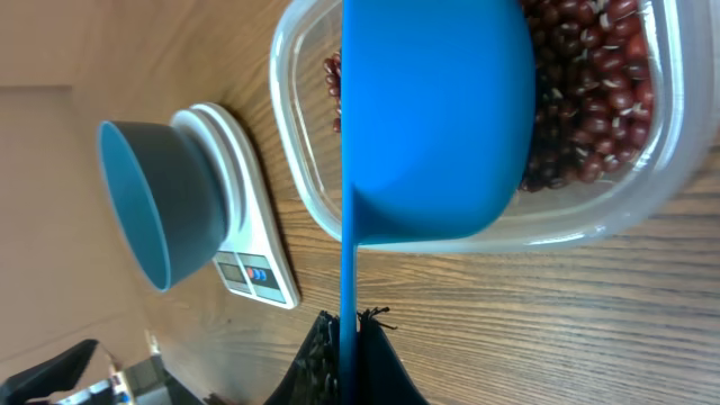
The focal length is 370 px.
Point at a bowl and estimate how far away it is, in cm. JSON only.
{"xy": [161, 180], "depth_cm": 28.7}
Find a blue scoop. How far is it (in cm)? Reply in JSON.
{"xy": [439, 61], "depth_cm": 9.4}
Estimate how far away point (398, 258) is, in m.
0.257
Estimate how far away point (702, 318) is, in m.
0.146
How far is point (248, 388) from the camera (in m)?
0.565
